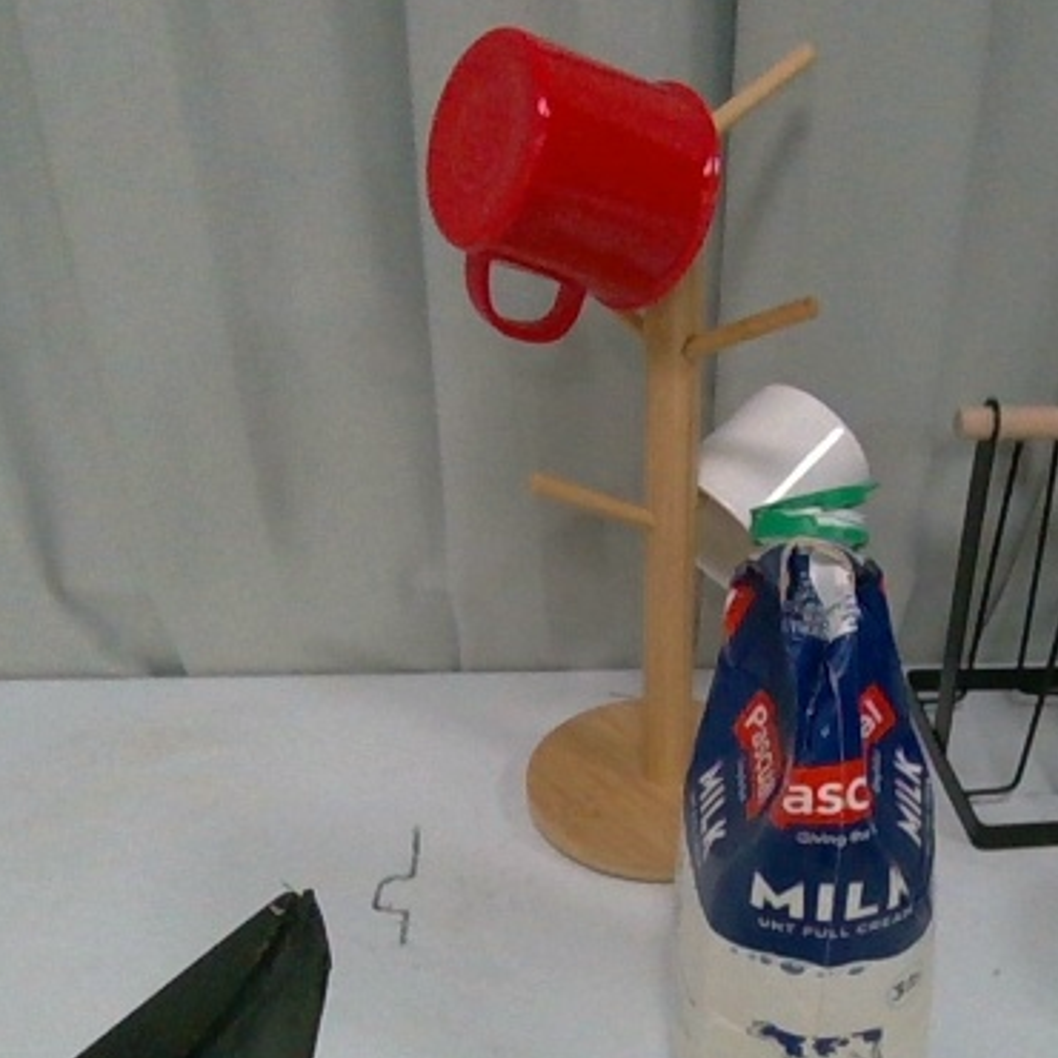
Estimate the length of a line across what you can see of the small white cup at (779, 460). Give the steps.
True size ≈ 7.3 cm
Edges: (699, 518), (838, 418)
Size in the image = √((838 − 699)² + (518 − 418)²) = 171 px
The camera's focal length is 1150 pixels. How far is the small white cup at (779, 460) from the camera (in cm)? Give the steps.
Depth = focal length × true size / size in the image = 1150 × 7.3 / 171 = 49.1 cm
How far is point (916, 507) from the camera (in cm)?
55.8
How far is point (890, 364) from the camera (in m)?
0.509
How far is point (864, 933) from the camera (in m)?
0.285
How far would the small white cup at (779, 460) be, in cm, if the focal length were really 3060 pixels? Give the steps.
Depth = focal length × true size / size in the image = 3060 × 7.3 / 171 = 130.6 cm
